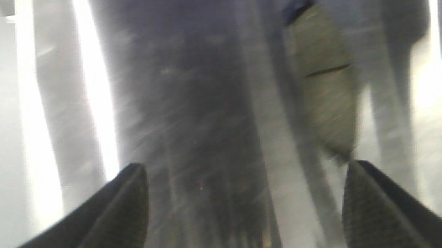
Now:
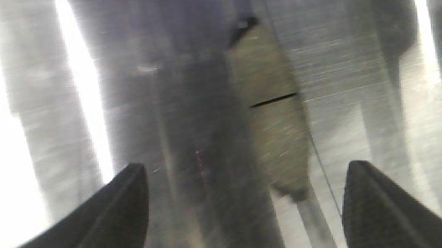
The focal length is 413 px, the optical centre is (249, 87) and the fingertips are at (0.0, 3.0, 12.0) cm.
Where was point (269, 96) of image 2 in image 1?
[324, 67]
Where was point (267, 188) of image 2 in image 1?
[320, 148]
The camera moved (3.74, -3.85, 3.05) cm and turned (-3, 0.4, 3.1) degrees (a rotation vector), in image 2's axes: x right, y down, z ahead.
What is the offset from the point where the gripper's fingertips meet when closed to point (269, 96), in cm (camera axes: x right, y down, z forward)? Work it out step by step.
Match in image 1: (324, 67)
Lens distortion: small
Without the rotation = (324, 67) rotated by (3, -0.4, -3.1) degrees = (320, 41)
Shift in y = 41 - 96 = -55 px
Pixels from centre = 41 - 87 = -46 px
Depth = (focal length * move down - pixels from centre * move ahead) / shift = (413 * (-3.85) - (-46) * 3.05) / (-55) = (-1590.05 - (-140.3)) / (-55) = -1449.75 / (-55) = 26.4 cm
Right of the camera = (x - centre x) * depth / focal length = (269 - 249) * 26.4 / 413 = 1.3 cm
Down from the camera = (y - centre y) * depth / focal length = (96 - 87) * 26.4 / 413 = 0.6 cm
From the fingertips = (right, down, depth) - fingertips = (1.3, 0.6, 26.4) - (0.0, 3.0, 12.0) = (1.3, -2.4, 14.4) cm
Between the fingers? no
